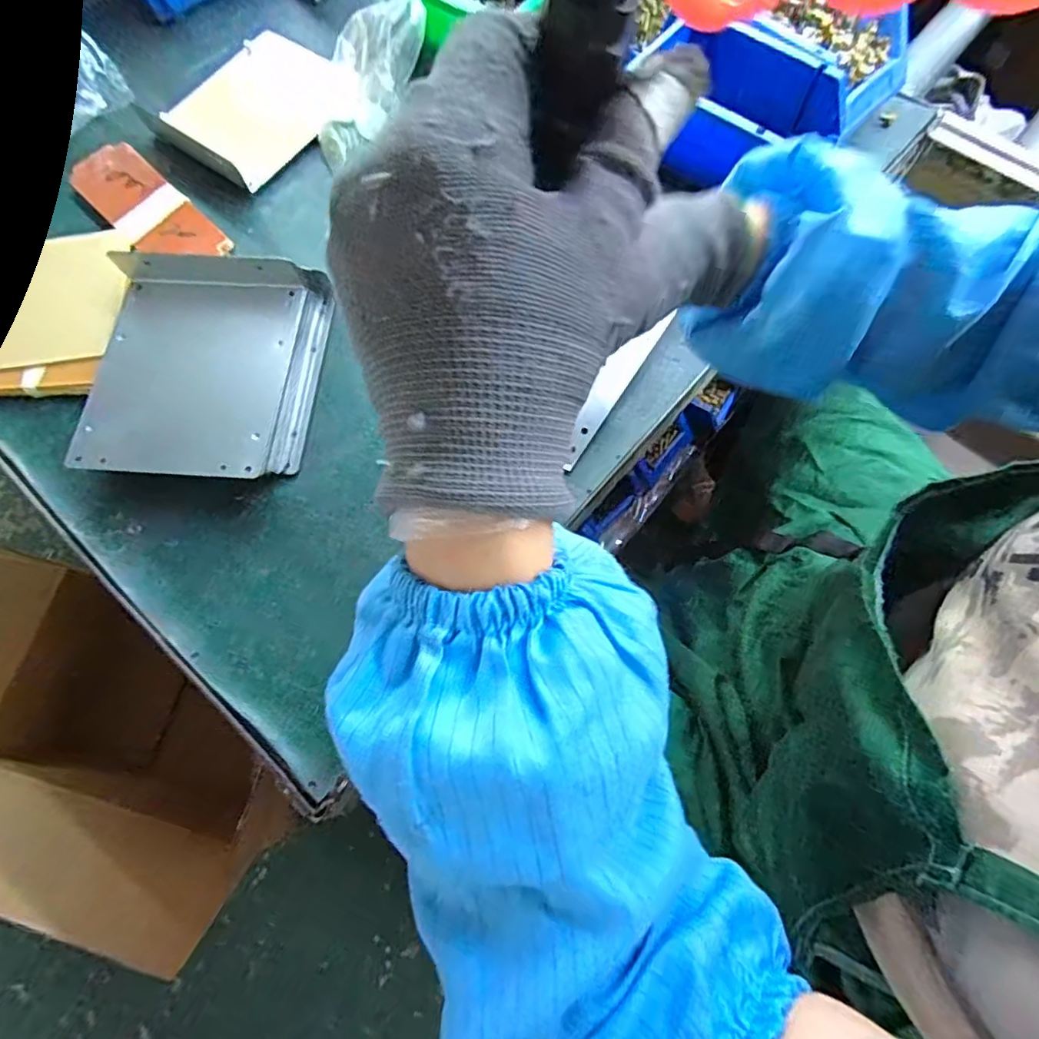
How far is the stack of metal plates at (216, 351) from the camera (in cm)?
41.0
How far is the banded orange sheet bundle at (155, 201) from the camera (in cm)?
48.4
